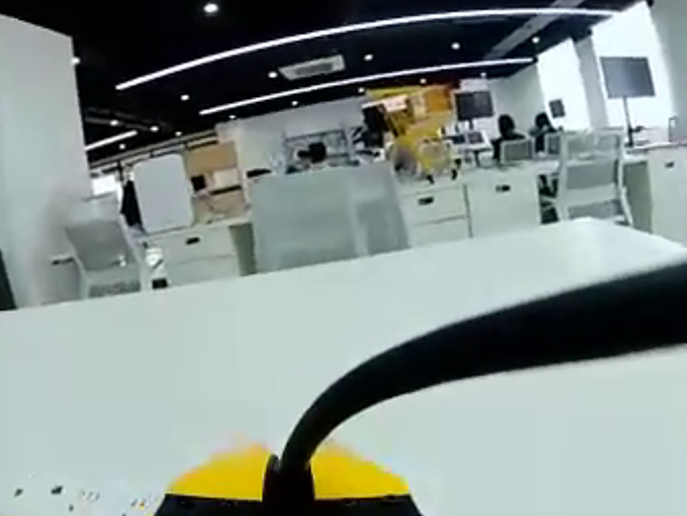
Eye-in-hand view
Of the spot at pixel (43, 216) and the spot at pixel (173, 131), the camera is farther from the spot at pixel (173, 131).
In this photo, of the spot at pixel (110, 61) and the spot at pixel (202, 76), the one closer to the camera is the spot at pixel (110, 61).
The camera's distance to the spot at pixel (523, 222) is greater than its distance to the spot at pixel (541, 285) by one hundred sixty centimetres.
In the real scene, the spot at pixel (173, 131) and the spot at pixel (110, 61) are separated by one hundred seventeen centimetres, point to point.
